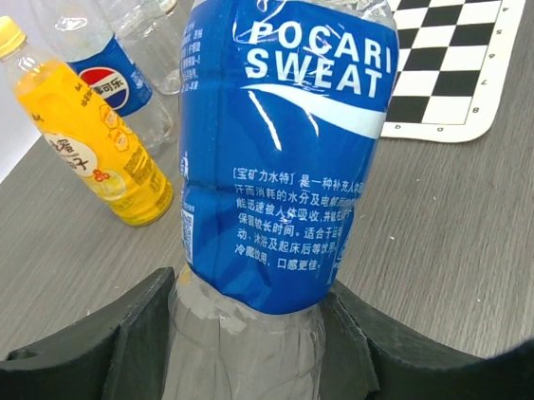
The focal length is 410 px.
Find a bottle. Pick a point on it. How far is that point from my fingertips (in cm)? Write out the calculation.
Where the fingertips would meet: pixel (237, 279), depth ~ 14.9 cm
Bottle: pixel (85, 132), depth ~ 35.3 cm
Ahead = object depth - fingertip depth = 35.3 - 14.9 = 20.4 cm
Right of the fingertips ~ -13.6 cm
Down from the fingertips ~ -10.2 cm
Distance = sqrt(ahead**2 + right**2 + down**2) = sqrt(20.4**2 + (-13.6)**2 + (-10.2)**2) = 26.6 cm
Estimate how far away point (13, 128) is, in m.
0.642
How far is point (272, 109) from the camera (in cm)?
8.9
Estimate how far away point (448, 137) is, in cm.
36.2
